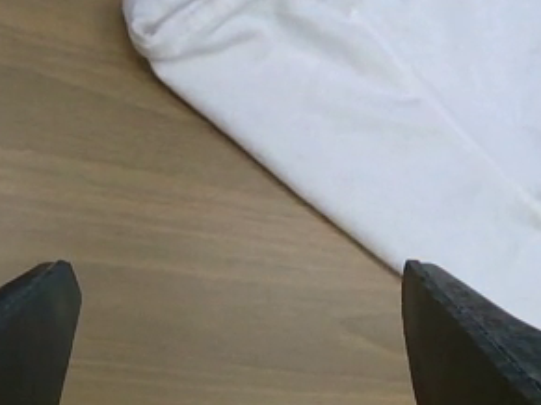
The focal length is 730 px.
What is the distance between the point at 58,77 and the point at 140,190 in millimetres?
58

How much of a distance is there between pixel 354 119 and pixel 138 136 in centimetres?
10.5

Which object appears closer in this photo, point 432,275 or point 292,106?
point 432,275

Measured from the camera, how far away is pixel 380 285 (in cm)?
35.5

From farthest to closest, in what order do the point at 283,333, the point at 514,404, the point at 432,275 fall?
1. the point at 283,333
2. the point at 432,275
3. the point at 514,404

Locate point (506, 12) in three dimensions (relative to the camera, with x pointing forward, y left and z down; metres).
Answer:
(0.395, -0.129, -0.104)

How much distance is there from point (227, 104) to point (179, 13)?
45 mm

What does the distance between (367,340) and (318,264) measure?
0.04 metres

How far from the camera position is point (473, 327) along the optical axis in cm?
10.5

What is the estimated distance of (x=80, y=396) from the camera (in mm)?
293

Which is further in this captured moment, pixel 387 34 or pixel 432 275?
pixel 387 34

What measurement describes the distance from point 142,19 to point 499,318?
236mm

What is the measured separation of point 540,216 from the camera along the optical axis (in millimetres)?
386

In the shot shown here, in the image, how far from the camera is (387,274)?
14.06 inches

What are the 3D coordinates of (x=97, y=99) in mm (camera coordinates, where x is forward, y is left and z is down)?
(308, 73, -44)

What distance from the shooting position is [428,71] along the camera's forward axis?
0.37m

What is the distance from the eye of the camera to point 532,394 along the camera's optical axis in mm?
81

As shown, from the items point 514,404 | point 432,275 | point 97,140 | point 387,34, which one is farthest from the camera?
point 387,34

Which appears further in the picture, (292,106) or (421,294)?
(292,106)

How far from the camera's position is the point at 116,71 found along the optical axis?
0.31 m

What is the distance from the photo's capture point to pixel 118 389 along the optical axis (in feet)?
0.98

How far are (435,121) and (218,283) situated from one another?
0.14m

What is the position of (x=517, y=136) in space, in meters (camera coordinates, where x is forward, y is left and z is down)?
(0.385, -0.131, -0.035)
